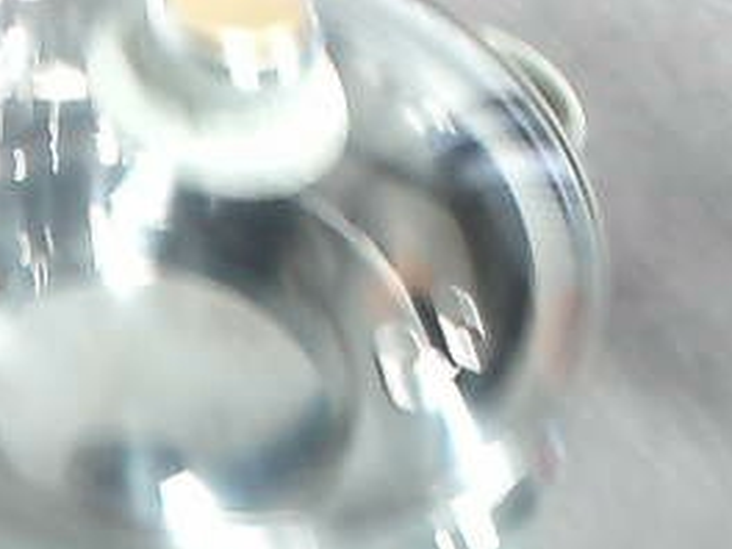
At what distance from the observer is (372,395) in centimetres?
44.0

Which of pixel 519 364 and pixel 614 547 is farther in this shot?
pixel 614 547

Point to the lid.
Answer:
[164, 223]

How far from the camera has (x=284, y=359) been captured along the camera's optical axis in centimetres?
47.7

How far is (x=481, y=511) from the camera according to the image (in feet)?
1.054

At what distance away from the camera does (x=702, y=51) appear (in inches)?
28.11

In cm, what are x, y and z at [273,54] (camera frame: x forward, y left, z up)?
(31.2, 2.3, 5.5)

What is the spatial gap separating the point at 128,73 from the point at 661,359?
30.7 cm

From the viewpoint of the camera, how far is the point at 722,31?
73.2 centimetres

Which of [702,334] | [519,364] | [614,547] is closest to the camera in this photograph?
[519,364]

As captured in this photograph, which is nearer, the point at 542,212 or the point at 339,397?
the point at 542,212

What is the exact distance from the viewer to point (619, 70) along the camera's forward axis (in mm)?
683

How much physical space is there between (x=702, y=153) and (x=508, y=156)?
269 mm

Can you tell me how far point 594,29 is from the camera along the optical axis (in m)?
0.703

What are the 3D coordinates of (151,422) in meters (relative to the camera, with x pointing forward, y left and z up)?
(0.445, 0.076, -0.052)

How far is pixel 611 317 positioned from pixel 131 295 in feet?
0.698

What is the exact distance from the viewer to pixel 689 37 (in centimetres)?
72.0

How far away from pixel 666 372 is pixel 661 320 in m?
0.030
